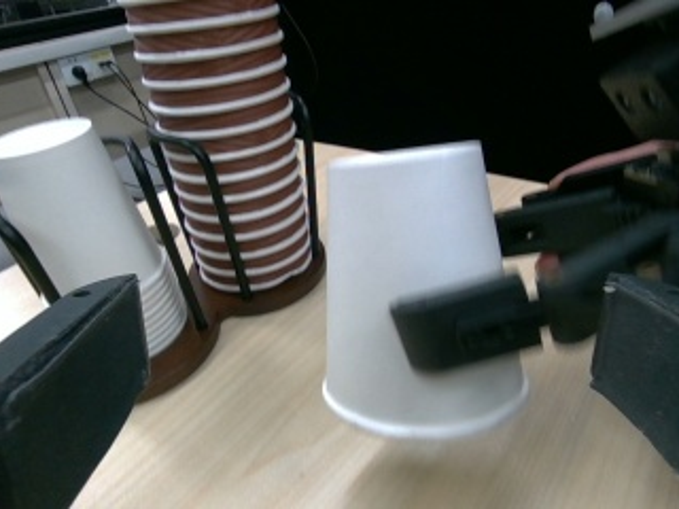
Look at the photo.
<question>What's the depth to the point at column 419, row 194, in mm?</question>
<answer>147 millimetres</answer>
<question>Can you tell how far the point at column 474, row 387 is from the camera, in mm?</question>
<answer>157 millimetres</answer>
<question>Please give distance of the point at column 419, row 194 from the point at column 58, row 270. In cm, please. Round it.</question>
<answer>20 centimetres</answer>
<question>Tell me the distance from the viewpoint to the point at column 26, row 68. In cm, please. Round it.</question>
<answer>131 centimetres</answer>
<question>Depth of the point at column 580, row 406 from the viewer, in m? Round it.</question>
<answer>0.24 metres</answer>
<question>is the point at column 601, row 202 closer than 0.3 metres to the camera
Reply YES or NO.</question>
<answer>YES</answer>
